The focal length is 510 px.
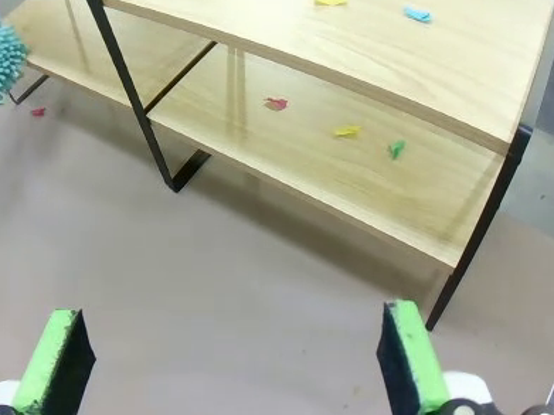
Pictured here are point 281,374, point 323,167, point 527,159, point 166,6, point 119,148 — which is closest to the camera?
point 166,6

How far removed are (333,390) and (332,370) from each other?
2.4 centimetres

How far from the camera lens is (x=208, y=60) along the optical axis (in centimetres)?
64.3

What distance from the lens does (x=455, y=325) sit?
59.2cm

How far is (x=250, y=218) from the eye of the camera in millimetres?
698

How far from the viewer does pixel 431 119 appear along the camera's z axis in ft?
1.147

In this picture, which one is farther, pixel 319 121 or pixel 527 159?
pixel 527 159

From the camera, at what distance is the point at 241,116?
584 millimetres

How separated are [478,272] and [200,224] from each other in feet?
1.239

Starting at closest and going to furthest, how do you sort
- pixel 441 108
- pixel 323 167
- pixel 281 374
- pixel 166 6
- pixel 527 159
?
pixel 441 108
pixel 166 6
pixel 323 167
pixel 281 374
pixel 527 159

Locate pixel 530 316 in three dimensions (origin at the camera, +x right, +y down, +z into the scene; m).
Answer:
(0.323, 0.138, 0.585)

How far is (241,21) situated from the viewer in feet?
1.308

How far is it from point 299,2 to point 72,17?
1.600ft

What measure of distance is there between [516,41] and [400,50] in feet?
0.340

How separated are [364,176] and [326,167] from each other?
0.135 ft

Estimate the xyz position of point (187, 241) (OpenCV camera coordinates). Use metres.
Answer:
(-0.120, 0.046, 0.684)

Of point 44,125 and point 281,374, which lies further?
point 44,125

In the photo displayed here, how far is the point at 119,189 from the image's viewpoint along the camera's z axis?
740 millimetres

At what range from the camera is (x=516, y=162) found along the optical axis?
0.329 m

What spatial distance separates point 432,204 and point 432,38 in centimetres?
18.2

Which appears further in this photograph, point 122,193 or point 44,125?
point 44,125

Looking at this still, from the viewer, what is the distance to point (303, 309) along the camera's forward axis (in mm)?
622

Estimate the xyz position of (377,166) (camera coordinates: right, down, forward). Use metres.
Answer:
(0.106, -0.042, 0.531)
